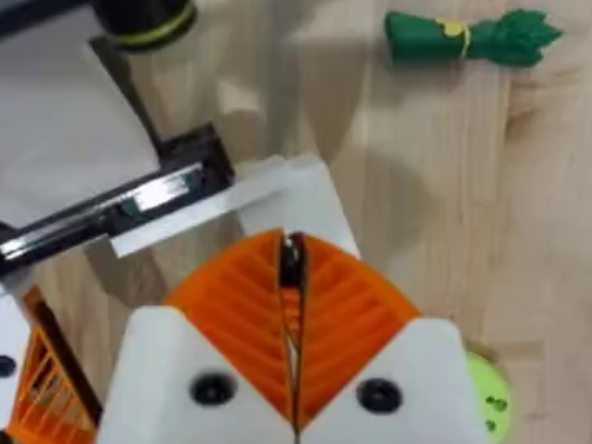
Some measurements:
- the point at (508, 218) → the point at (182, 5) length (inches): 13.7
- closest between the point at (274, 164) and the point at (243, 325): point at (243, 325)
- range to the point at (502, 48) (inches): 14.8
- excess range of the point at (259, 152) relative to the point at (182, 5) (inches): 11.5
- d(the point at (243, 325), the point at (505, 263)) (inches): 12.3
- camera depth of the point at (505, 263) (inches): 16.9
